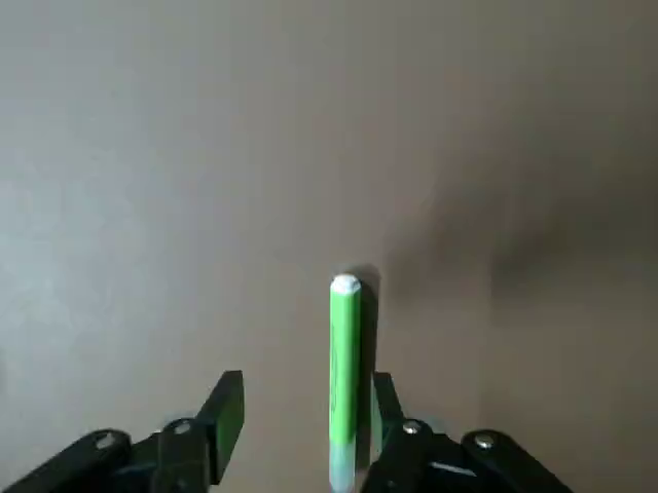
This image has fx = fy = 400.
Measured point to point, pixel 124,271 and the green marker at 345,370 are 0.131 m apart.
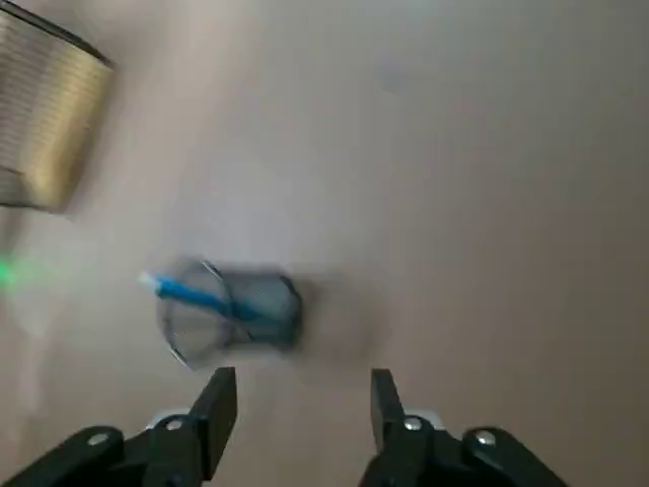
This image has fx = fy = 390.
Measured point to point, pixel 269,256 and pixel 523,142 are 0.257 m apart.
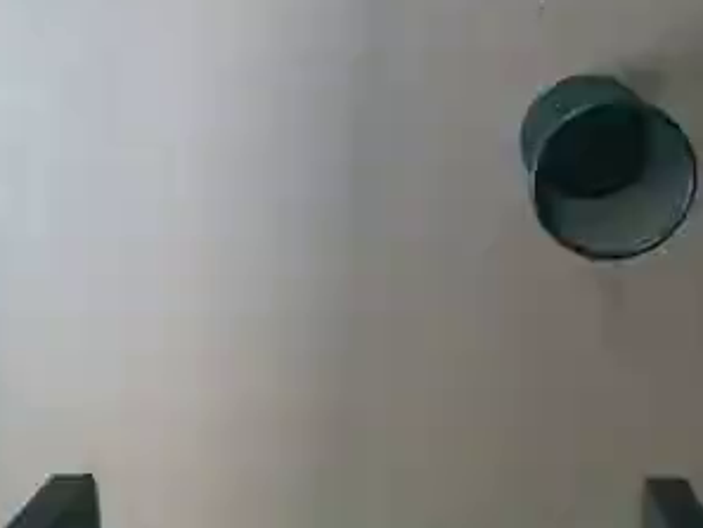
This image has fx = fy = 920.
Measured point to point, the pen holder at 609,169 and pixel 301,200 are 0.198 m apart.
